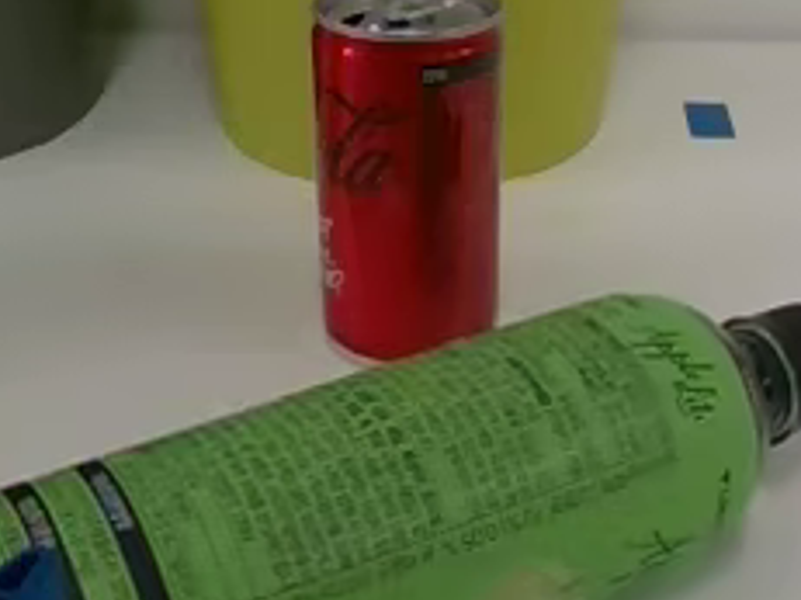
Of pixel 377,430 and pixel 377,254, pixel 377,254 is lower.
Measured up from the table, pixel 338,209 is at 2 inches.
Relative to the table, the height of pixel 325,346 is 0 inches.
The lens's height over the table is 9 inches.
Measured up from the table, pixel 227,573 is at 2 inches.
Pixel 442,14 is 4 inches above the table.
